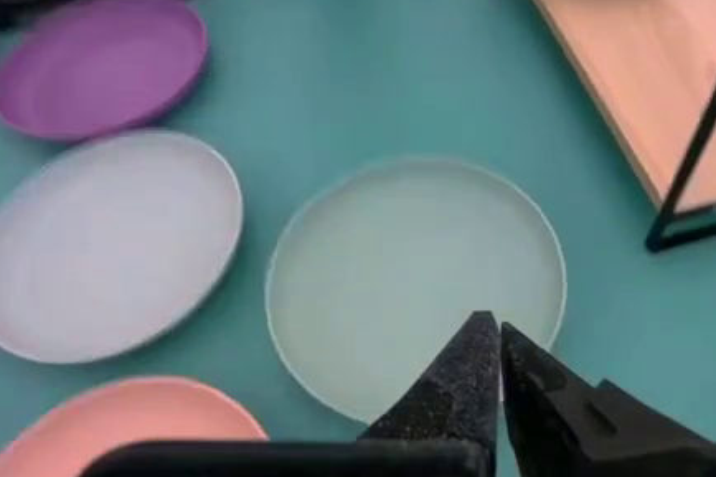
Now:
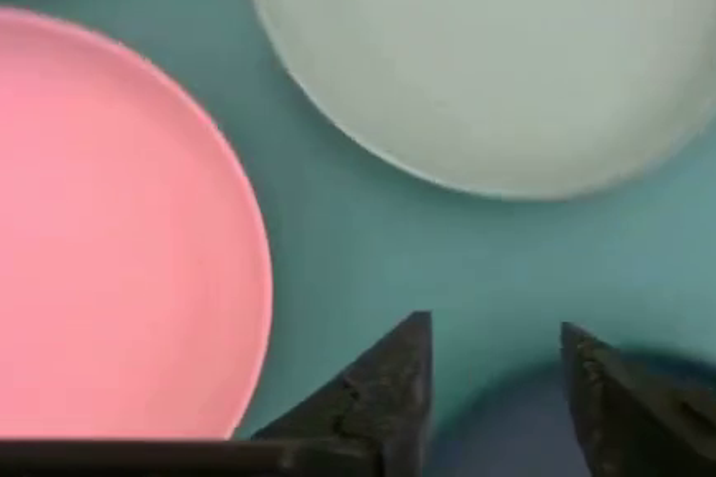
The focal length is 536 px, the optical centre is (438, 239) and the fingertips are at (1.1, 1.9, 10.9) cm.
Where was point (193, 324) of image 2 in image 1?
out of view
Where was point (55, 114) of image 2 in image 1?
[151, 430]
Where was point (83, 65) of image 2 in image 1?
[170, 396]
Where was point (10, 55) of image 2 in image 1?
[131, 401]
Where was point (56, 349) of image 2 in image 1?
out of view
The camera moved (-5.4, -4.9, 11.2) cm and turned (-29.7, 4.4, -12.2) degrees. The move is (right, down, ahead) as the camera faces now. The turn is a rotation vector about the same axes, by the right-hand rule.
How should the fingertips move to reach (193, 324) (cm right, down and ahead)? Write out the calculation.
Match in image 1: out of view, so can't triangulate
Estimated depth ≈ 20.3 cm
Right of the camera = (x - centre x) * depth / focal length = (193 - 438) * 20.3 / 536 = -9.3 cm
Down from the camera = (y - centre y) * depth / focal length = (324 - 239) * 20.3 / 536 = 3.2 cm
Offset = (right, down, depth) - fingertips = (-9.3, 3.2, 20.3) - (1.1, 1.9, 10.9) = (-10.4, 1.3, 9.4) cm
Would the fingertips close on that exact spot? no
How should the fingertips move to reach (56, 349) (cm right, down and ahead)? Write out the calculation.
Match in image 1: out of view, so can't triangulate
Estimated depth ≈ 20.3 cm
Right of the camera ≈ -14.7 cm
Down from the camera ≈ 4.2 cm
Offset = (right, down, depth) - fingertips = (-14.7, 4.2, 20.3) - (1.1, 1.9, 10.9) = (-15.8, 2.3, 9.4) cm
Would the fingertips close on that exact spot? no
